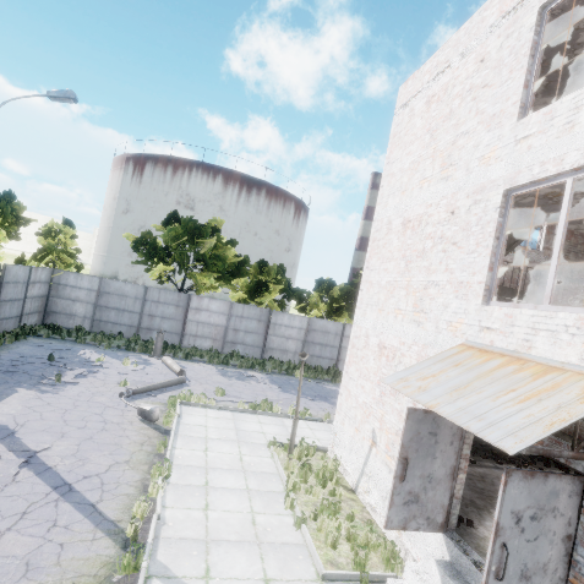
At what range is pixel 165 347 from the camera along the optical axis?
24737 millimetres

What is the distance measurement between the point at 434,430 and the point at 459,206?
477 centimetres

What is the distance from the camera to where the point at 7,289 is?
20.1 metres

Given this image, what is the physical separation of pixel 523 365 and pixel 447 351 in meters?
1.59

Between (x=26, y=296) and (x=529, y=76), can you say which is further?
(x=26, y=296)

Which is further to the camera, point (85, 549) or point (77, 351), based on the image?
point (77, 351)

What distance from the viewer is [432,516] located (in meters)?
6.97

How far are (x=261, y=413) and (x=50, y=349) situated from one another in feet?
37.5

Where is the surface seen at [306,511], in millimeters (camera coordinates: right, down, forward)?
(356, 5160, 9173)

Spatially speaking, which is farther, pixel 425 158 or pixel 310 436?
pixel 310 436

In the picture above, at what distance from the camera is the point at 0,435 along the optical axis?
9904 mm

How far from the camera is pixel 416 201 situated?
1046cm

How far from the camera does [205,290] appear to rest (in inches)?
1104

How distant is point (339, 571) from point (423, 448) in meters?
2.73

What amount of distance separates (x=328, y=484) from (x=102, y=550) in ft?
19.6

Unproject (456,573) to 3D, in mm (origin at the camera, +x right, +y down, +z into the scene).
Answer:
(2724, 4665, 6410)

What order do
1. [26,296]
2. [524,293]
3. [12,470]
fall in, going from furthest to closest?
[26,296]
[524,293]
[12,470]

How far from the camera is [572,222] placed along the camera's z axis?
9.20 metres

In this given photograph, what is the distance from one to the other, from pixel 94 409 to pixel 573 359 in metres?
13.2

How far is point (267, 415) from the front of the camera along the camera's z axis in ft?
51.9

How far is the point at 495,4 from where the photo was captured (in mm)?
8742

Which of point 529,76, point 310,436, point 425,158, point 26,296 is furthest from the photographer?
point 26,296

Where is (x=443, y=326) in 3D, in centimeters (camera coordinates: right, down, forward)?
(322, 73, 823)
